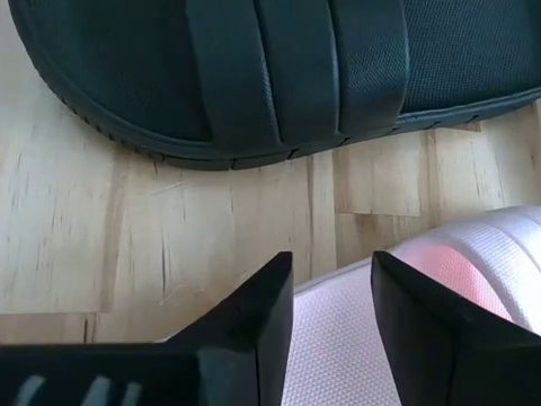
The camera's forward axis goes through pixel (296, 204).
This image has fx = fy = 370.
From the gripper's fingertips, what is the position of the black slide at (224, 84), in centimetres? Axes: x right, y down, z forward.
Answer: (-3.7, -5.9, 1.5)
